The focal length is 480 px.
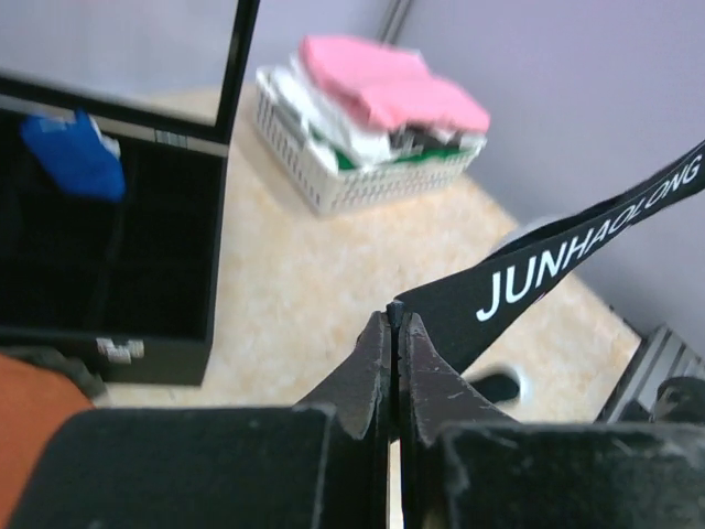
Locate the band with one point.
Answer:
[539, 276]

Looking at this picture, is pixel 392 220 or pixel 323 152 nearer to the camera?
pixel 323 152

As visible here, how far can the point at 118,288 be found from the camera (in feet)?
1.37

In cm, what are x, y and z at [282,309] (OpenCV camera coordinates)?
(-7.4, 4.8, 52.3)

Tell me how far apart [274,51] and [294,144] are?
10.68 inches

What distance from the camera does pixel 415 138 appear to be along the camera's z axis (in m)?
0.61

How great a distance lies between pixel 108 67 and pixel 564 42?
0.63 meters

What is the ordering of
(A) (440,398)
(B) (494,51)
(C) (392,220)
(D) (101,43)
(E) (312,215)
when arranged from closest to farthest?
(A) (440,398), (D) (101,43), (E) (312,215), (C) (392,220), (B) (494,51)

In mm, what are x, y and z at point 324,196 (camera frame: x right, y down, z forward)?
(-34, -85, 602)

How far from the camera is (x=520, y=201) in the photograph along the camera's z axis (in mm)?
855

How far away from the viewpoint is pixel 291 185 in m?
0.65

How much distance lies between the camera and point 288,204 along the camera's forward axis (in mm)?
627

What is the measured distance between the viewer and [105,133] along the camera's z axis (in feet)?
1.64

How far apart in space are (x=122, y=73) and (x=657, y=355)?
0.80m

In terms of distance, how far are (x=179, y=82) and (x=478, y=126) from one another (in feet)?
1.29

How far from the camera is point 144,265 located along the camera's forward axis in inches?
17.16

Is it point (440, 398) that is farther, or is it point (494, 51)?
point (494, 51)

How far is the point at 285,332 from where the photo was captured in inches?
19.93
